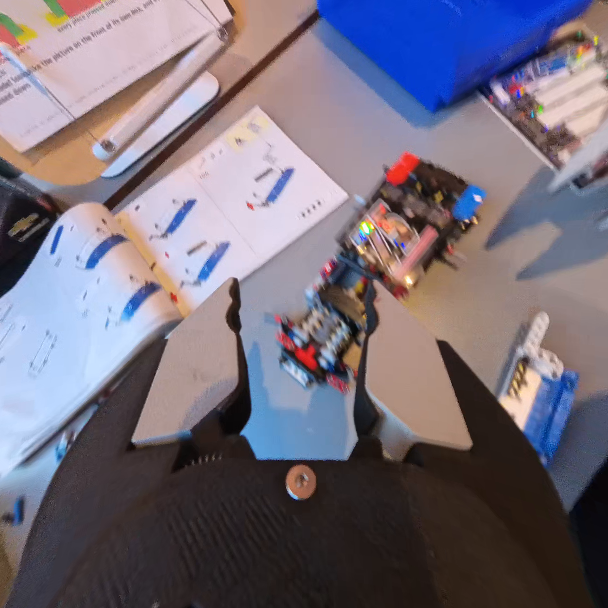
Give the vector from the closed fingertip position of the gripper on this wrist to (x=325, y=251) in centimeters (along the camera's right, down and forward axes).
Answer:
(2.6, -4.6, 14.5)

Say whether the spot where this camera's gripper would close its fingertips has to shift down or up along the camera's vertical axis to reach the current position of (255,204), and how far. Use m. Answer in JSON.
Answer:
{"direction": "up", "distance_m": 0.112}

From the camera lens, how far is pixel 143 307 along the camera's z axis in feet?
0.859

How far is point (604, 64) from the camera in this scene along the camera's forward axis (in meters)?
0.309

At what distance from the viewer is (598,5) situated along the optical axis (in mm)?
332

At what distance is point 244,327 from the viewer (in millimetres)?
287

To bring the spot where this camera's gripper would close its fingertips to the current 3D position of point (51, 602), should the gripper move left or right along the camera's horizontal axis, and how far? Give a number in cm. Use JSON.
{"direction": "left", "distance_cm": 3.8}

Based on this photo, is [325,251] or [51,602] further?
[325,251]

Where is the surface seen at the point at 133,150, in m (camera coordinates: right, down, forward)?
(-0.248, -0.224, 0.371)

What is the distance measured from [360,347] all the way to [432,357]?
0.185 m

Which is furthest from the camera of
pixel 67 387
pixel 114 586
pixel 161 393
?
pixel 67 387

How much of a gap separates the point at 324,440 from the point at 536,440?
0.601 ft

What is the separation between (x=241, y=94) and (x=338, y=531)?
0.494m

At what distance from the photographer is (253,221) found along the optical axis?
31.7cm

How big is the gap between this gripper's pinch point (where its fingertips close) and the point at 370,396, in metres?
0.093

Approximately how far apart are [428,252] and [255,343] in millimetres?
192

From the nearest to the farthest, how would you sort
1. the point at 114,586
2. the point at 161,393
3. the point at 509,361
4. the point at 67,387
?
1. the point at 114,586
2. the point at 161,393
3. the point at 509,361
4. the point at 67,387

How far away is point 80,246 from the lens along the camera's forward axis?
11.41 inches

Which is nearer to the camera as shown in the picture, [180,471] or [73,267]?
[180,471]

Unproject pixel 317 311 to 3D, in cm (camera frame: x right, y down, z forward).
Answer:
(1.3, 0.7, 24.4)

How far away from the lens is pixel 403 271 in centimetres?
20.9

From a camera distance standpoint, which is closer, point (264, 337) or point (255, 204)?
point (264, 337)

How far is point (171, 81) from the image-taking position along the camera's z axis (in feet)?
0.944

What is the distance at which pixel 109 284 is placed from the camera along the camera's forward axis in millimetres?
270

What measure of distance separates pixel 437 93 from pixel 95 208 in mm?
430

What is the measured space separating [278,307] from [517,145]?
1.109 feet

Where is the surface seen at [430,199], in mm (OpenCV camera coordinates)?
(119, -99, 240)
